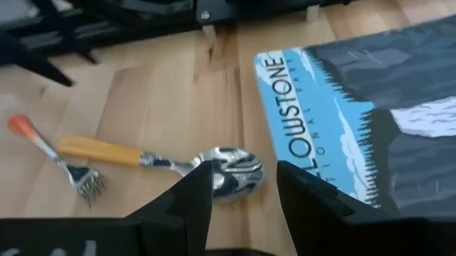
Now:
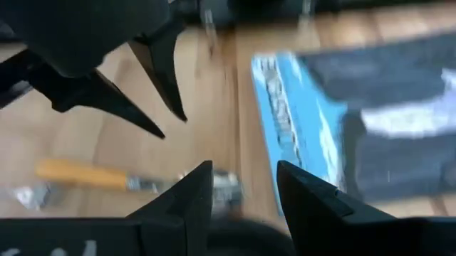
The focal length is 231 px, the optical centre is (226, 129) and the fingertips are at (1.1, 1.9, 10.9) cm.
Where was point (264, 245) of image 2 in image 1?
out of view
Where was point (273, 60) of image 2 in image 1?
[279, 56]
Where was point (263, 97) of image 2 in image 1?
[269, 99]
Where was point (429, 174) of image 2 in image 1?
out of view
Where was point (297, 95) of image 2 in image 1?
[310, 95]
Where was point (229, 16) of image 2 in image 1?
[228, 13]
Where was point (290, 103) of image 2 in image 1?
[302, 105]
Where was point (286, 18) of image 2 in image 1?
[292, 10]
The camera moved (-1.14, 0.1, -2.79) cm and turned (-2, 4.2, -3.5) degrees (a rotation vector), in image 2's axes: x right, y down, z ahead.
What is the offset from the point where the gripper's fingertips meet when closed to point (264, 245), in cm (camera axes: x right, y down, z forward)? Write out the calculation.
Same point in image 1: out of view, so can't triangulate
Depth by eye ≈ 14.6 cm
Right of the camera ≈ 2.5 cm
Down from the camera ≈ 7.5 cm
Offset = (right, down, depth) − fingertips = (2.5, 7.5, 14.6) − (1.1, 1.9, 10.9) = (1.4, 5.6, 3.7) cm
If I closed now, would that point be between the fingertips? no
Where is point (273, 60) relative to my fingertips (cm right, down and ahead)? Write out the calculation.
Same point in image 1: (279, 56)
Lens distortion: small
Without the rotation = (279, 56) rotated by (2, -4.2, 3.5) degrees = (267, 51)
Parallax in y = 51 − 60 = -9 px, too small to triangulate
Depth by eye ≈ 22.9 cm
Right of the camera = (x − centre x) × depth / focal length = (273 − 226) × 22.9 / 231 = 4.7 cm
Down from the camera = (y − centre y) × depth / focal length = (60 − 129) × 22.9 / 231 = -6.8 cm
Offset = (right, down, depth) − fingertips = (4.7, -6.8, 22.9) − (1.1, 1.9, 10.9) = (3.6, -8.7, 12.0) cm
If I closed now, would that point be between the fingertips? no
